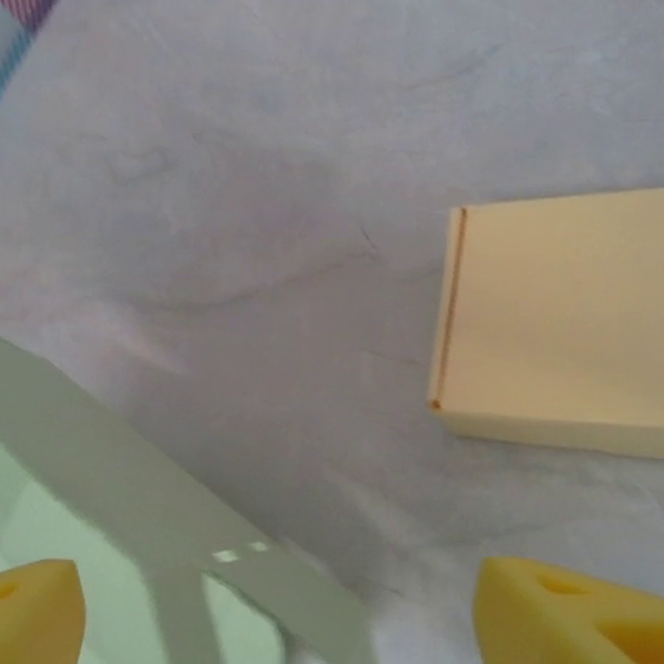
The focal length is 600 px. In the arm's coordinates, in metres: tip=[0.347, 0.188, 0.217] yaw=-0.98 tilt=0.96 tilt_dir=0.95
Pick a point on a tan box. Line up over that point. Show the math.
Tan box: pixel (603, 322)
Where the gripper would land: (489, 615)
Offset right in the image ≈ 0.066 m
Offset up in the image ≈ 0.105 m
Image right, in the arm's axes = (cos(yaw), sin(yaw)) = (cos(-0.98), sin(-0.98)) = (0.557, -0.830)
Image up, in the arm's axes = (-sin(yaw), cos(yaw)) = (0.830, 0.557)
Move = offset right × image right + offset up × image up = 0.066 × (0.557, -0.830) + 0.105 × (0.830, 0.557) = (0.124, 0.004) m
Target = tip + move = (0.347, 0.188) + (0.124, 0.004) = (0.471, 0.192) m
Distance to move = √(0.124² + 0.004²) = 0.124 m
Lined up to begin with (within 0.02 m)? 0.124 ≥ 0.02, so no
